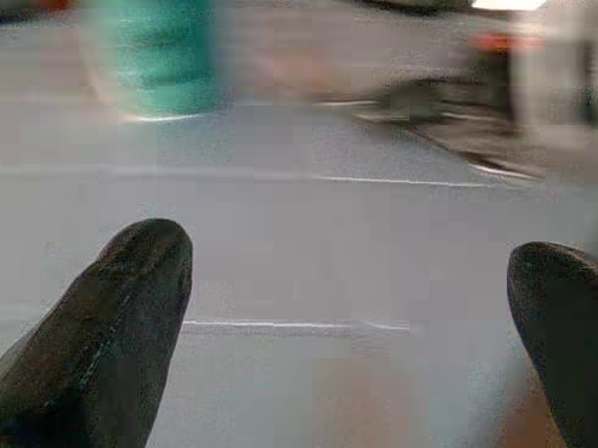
The camera is separated from the mug at (151, 32) by 27.1 cm.
For point (65, 151) versus point (152, 351), the deeper object is point (65, 151).
Taking point (96, 338) as the reference, point (322, 193) is farther away by 18.3 cm.
The camera is separated from point (584, 272) by 8.0 cm.
The scene depth at point (389, 390) is 15.3 cm.
Measured from the camera, point (22, 203) is 23.4 cm away.
